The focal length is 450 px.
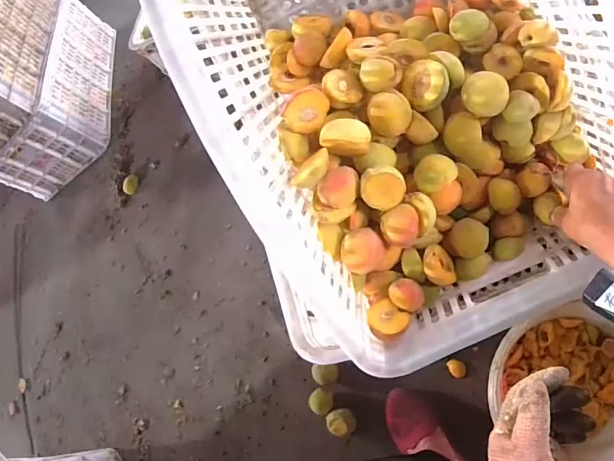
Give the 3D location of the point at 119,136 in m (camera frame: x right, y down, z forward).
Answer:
(-0.544, -0.262, 1.155)

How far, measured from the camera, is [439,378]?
0.72m

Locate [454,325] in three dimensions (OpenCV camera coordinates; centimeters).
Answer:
(15.0, 9.8, 43.3)

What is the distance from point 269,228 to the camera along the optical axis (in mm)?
398

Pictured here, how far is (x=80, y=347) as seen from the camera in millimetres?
1025

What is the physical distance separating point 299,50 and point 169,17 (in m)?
0.22

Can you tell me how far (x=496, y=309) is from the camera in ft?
1.35

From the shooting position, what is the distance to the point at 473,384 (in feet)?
2.24

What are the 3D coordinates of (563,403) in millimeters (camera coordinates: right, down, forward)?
(208, 146, 308)

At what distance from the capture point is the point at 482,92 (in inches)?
16.38

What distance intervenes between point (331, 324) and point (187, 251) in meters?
0.63

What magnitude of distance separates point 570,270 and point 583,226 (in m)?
0.07

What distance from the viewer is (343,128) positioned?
0.44 metres

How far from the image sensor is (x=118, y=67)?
4.251 feet

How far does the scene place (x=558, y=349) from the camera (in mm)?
613
